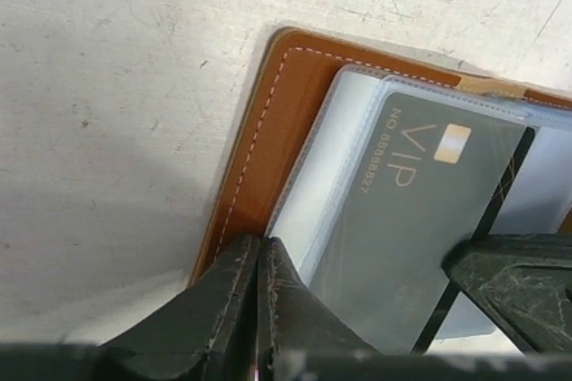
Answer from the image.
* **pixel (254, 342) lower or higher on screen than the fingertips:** Lower
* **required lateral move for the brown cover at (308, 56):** Right
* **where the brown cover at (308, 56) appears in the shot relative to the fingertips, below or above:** Above
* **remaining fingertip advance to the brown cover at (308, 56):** 2 centimetres
